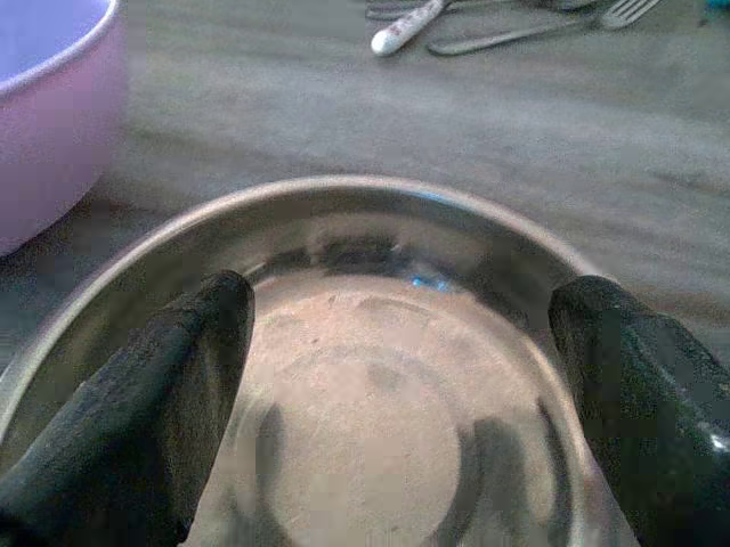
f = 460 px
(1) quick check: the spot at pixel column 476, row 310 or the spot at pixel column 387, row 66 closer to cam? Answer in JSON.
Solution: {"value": "spot at pixel column 476, row 310"}
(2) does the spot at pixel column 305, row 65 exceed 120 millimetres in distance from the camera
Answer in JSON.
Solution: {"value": true}
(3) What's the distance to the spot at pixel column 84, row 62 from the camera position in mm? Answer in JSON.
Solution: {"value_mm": 111}
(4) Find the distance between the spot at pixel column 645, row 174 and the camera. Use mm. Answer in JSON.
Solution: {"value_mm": 190}
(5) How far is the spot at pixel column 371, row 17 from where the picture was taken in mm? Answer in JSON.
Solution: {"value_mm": 279}
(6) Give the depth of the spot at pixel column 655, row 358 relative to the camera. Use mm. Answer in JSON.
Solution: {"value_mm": 64}
